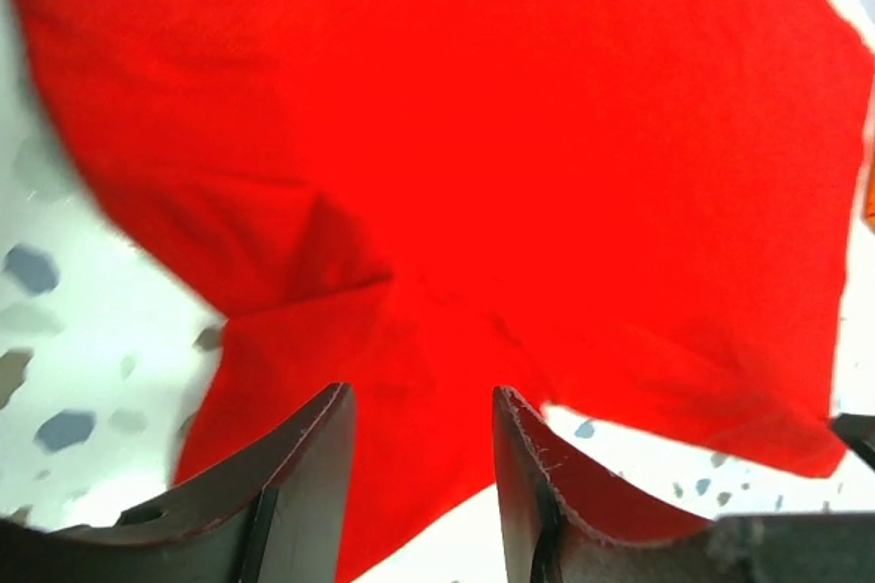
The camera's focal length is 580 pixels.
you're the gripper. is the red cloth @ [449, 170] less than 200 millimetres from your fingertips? Yes.
